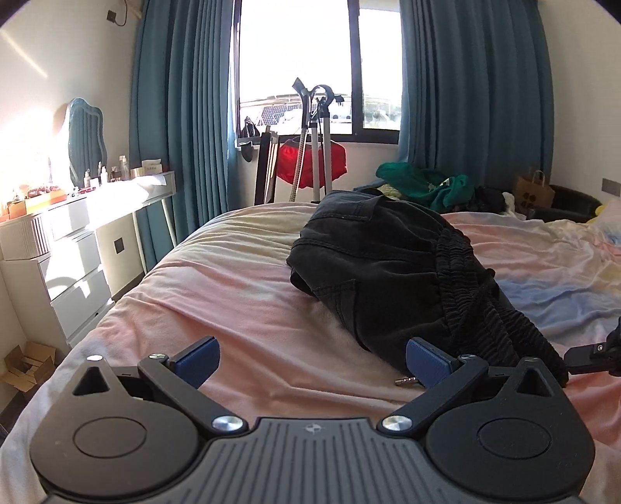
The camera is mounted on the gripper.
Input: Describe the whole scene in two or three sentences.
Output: A bedroom is seen from behind an open black gripper with blue pads. A dark garment lies on a bed with pastel-coloured bedding, with a green cloth and a brown bag further back. Blue curtains hang on either side of a bright window, and a white dresser with a mirror stands on the left.
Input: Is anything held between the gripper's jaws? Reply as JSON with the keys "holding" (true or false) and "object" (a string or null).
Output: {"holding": false, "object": null}
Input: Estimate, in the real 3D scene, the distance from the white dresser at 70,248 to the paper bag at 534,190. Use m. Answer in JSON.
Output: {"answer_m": 2.50}
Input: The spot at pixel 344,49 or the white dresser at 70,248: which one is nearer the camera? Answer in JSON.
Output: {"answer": "white dresser at 70,248"}
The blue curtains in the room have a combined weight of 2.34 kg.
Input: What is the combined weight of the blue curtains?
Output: The blue curtains weigh 2.34 kg in total.
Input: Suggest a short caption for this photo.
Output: Dark clothing on a pastel bed
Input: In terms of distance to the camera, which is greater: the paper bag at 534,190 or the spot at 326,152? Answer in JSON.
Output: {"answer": "paper bag"}
